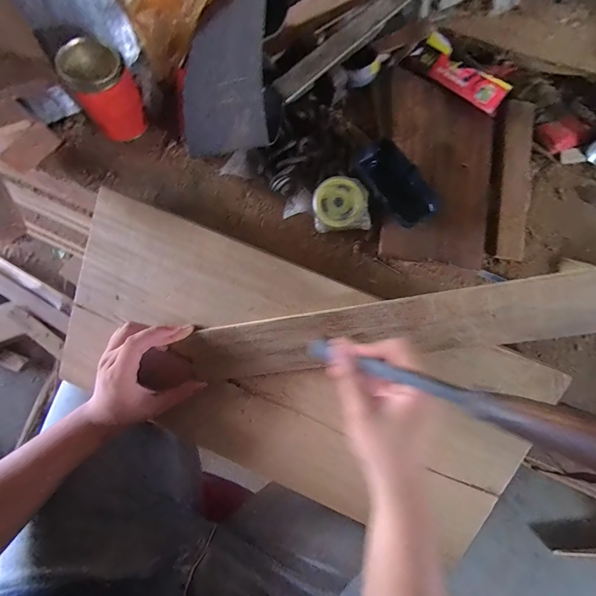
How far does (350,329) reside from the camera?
0.351 meters

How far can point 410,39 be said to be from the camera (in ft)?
1.393

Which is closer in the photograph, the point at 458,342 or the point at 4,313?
the point at 458,342

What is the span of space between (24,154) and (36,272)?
76.9 centimetres

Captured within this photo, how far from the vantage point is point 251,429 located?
0.407 meters

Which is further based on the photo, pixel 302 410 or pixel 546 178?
pixel 546 178

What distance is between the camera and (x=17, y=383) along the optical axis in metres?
0.903

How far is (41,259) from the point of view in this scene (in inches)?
39.25

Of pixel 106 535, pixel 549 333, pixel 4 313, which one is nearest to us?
pixel 549 333

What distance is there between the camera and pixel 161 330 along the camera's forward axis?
0.355m

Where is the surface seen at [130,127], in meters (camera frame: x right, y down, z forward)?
(-0.216, -0.220, 0.416)

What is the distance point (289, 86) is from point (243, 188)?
12.9 cm

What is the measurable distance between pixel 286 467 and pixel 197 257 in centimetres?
28.9

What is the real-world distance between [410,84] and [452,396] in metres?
0.398

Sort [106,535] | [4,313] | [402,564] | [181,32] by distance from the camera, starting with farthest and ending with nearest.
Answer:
1. [4,313]
2. [181,32]
3. [106,535]
4. [402,564]

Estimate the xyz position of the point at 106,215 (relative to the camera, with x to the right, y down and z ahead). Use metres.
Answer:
(-0.226, -0.097, 0.381)

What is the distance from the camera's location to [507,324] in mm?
324

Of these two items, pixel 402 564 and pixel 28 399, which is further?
pixel 28 399

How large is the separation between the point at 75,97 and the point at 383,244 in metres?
0.388

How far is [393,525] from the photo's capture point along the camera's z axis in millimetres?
271

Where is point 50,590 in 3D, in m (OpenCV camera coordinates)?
(-0.254, 0.301, 0.331)

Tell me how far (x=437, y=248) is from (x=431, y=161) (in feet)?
0.375

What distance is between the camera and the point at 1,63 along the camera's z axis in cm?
33.9
